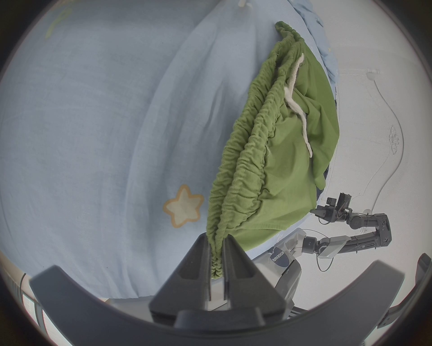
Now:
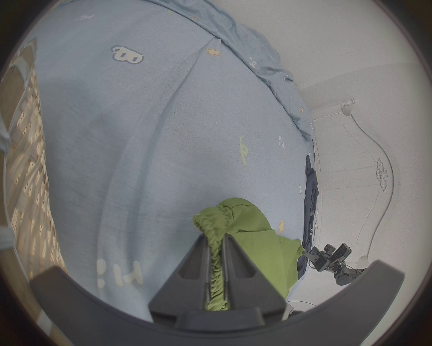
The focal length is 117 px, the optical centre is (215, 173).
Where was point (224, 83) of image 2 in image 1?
out of view
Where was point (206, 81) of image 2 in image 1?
out of view
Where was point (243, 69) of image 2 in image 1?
out of view
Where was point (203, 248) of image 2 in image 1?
on the gripper
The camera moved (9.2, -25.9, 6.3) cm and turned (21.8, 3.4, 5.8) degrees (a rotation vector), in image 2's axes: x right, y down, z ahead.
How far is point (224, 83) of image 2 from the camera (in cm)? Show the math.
In image 1: out of view, so can't triangulate
Depth by eye ≈ 19.1 cm
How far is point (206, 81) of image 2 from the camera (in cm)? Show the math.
In image 1: out of view, so can't triangulate
Depth by eye ≈ 16.3 cm
